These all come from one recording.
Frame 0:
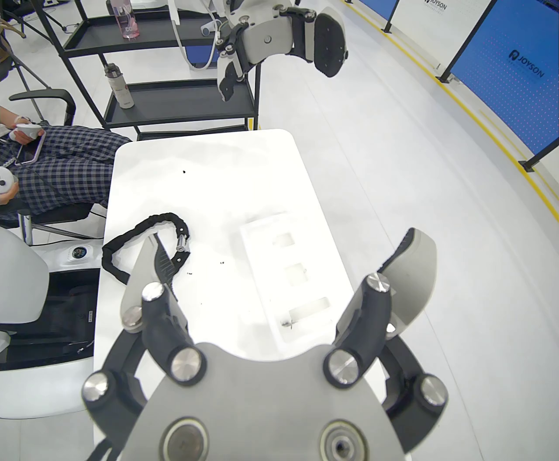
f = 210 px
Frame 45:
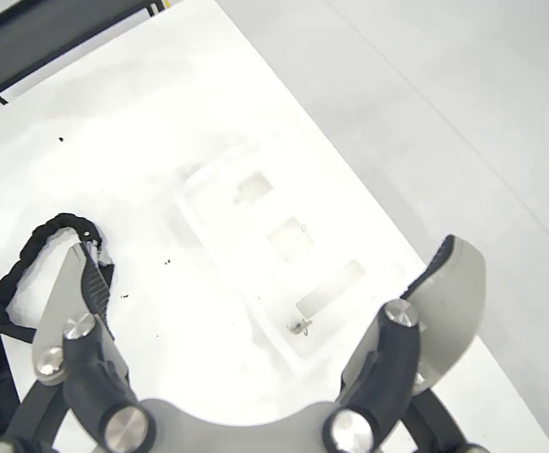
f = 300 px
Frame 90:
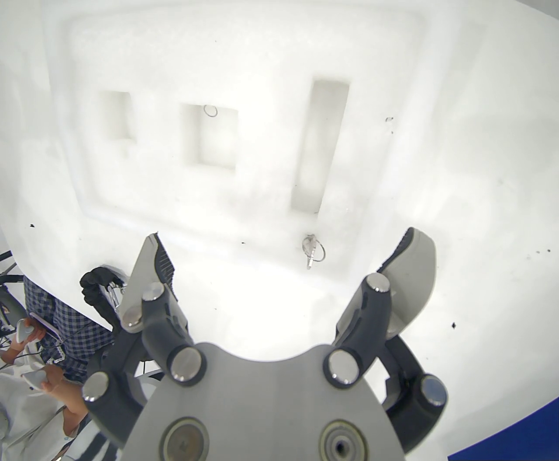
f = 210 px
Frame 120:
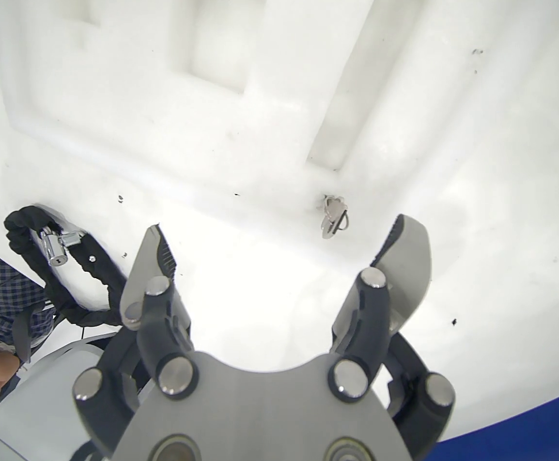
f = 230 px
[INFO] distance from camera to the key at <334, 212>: 5.6 in.
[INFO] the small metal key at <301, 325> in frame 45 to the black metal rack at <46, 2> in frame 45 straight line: 52.2 in.
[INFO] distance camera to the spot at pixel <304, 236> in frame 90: 6.9 in.
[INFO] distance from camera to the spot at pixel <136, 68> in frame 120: 5.1 in.
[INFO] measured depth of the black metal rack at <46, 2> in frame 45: 35.4 in.
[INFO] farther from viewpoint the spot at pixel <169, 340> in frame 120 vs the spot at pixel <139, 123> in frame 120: The spot at pixel <139, 123> in frame 120.
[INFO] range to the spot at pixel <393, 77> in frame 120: 4.3 in.
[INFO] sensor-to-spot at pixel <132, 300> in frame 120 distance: 3.4 in.
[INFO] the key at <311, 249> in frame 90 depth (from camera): 6.9 in.
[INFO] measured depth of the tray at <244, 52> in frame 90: 5.2 in.
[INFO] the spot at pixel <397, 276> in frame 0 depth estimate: 3.2 in.
